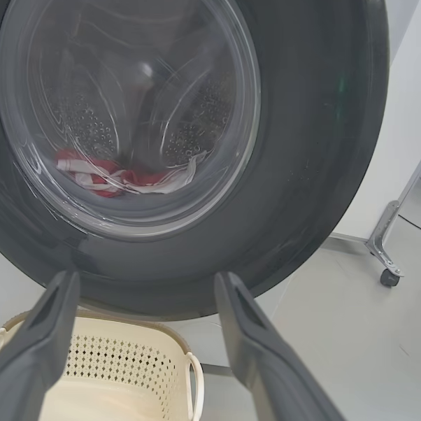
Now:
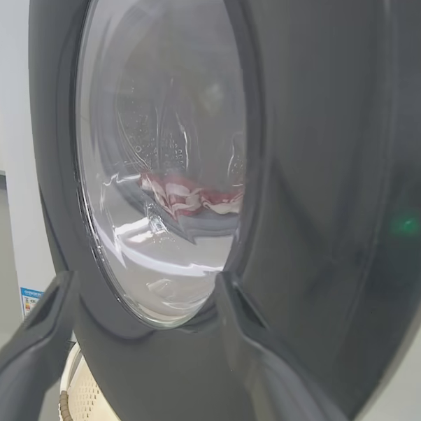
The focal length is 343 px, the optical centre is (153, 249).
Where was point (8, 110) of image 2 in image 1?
out of view
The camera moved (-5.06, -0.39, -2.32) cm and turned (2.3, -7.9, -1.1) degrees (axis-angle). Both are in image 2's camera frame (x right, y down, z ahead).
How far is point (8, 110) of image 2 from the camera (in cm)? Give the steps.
Match in image 1: out of view, so can't triangulate
Estimated depth ≈ 47.4 cm
